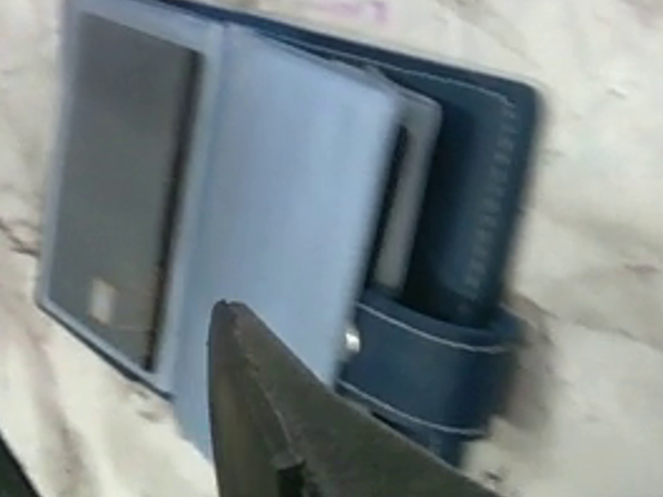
Q1. Check the photo: how much farther is the spot at (566,104) than the spot at (400,490) in mm? A rough figure will do. Use a full sentence.
A1. Subtracting the depth of the spot at (400,490) from that of the spot at (566,104) gives 116mm.

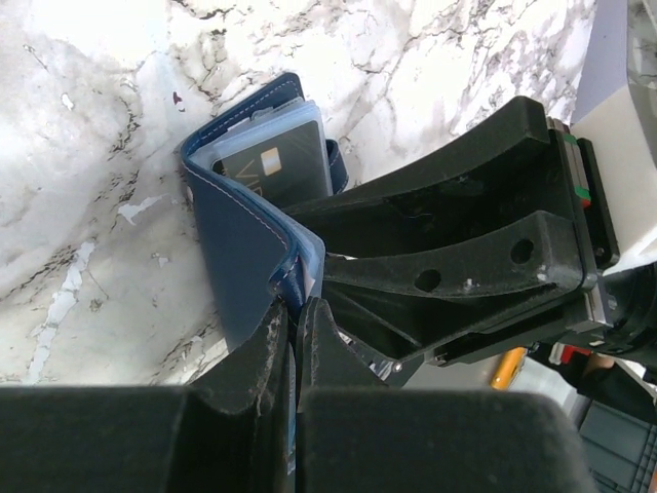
Q2. Check the photo: how much farther is the spot at (437,117) than the spot at (374,79) in mm? A rough figure will do. Use a full sentence.
A2. Subtracting the depth of the spot at (374,79) from that of the spot at (437,117) gives 73mm.

